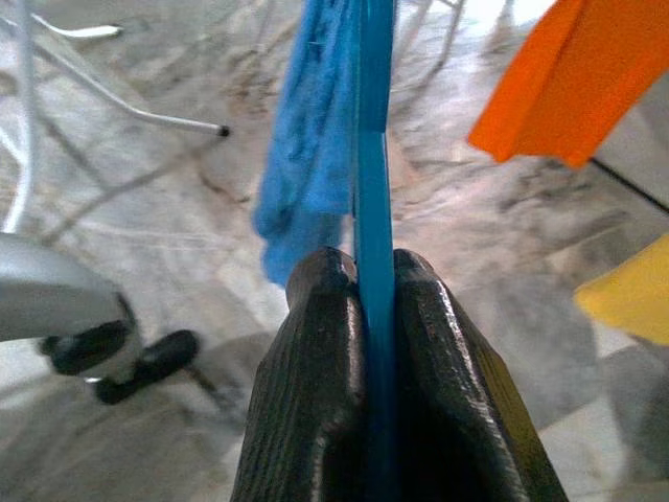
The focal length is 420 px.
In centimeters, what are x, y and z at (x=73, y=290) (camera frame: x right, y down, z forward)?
(-24.0, 4.0, 38.9)

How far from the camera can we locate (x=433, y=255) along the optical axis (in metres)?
0.924

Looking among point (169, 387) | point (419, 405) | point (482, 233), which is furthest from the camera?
point (482, 233)

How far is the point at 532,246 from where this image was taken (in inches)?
37.80

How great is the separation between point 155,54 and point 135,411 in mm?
913

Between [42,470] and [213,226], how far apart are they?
1.666 ft

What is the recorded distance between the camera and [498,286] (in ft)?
2.978

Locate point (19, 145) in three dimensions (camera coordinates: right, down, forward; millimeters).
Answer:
(-719, -231, 967)

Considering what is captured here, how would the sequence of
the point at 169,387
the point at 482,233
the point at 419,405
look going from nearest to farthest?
the point at 419,405 → the point at 169,387 → the point at 482,233

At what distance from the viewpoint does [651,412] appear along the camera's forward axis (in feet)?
2.733

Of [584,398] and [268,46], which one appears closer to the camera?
[584,398]

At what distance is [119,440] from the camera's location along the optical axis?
27.78 inches

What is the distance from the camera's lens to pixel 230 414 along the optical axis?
74.1 cm

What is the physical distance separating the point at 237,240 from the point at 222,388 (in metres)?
0.304

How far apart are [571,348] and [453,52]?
882mm

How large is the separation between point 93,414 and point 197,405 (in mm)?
171

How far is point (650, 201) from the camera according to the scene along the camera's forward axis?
1051 mm

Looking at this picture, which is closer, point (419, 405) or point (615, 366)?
point (419, 405)

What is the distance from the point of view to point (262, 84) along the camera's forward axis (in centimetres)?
111.4

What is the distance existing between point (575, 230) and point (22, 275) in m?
1.047

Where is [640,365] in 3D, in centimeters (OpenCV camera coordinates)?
(63.0, 24.4, 86.8)

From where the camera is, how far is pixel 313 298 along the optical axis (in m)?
0.067

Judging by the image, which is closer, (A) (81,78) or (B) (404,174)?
(A) (81,78)
